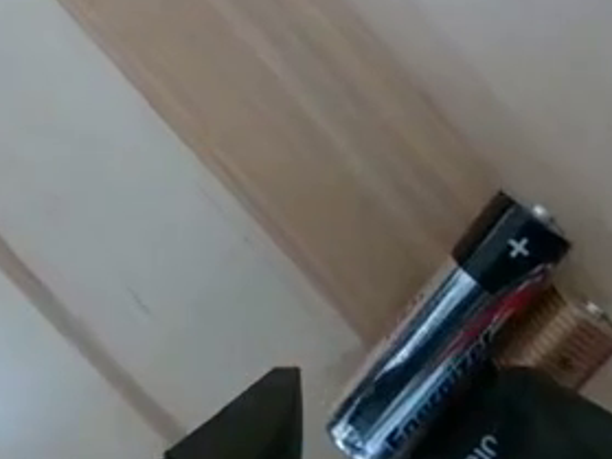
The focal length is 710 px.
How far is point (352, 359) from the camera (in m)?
0.125
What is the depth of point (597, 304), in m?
0.113
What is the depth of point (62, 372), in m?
0.137
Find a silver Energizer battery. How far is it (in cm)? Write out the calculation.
Position in the image: (512, 244)
Endpoints: (351, 458), (542, 211)
Size in the image = √((542 - 351)² + (458 - 211)²) = 312 px
Physical size ≈ 4.9 cm
Depth = focal length × physical size / size in the image = 710 × 4.9 / 312 = 11.2 cm
